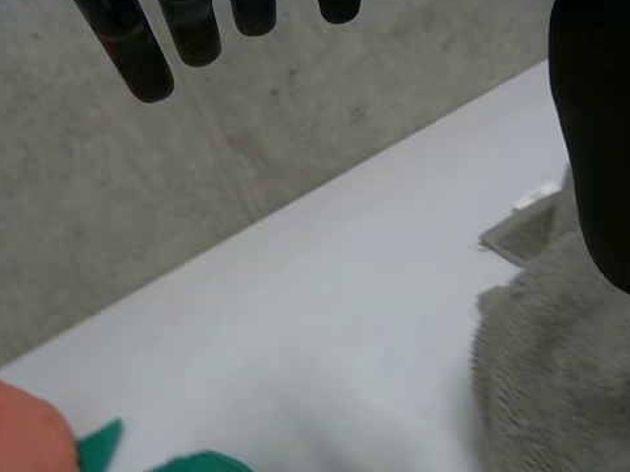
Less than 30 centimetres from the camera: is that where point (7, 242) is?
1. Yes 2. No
2
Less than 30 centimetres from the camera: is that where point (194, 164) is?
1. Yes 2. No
2
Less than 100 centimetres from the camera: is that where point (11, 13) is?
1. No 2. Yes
2
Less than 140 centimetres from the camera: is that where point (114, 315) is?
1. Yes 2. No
1
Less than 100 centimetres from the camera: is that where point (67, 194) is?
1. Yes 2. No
1
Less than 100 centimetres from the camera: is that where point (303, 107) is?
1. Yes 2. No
1
